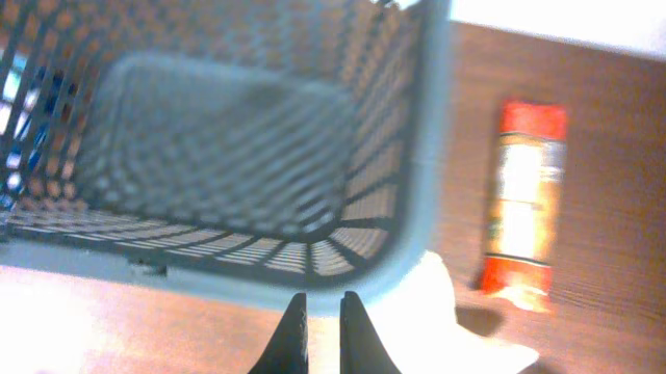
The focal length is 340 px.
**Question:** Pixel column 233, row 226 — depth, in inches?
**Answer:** 17.5

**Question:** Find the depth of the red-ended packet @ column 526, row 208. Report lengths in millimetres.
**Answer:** 466

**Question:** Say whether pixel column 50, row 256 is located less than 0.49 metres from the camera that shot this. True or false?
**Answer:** true

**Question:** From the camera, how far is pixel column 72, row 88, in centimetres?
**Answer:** 42.0

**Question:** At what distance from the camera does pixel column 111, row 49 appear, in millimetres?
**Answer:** 436

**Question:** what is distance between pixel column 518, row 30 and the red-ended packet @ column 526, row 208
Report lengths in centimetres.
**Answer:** 30.1

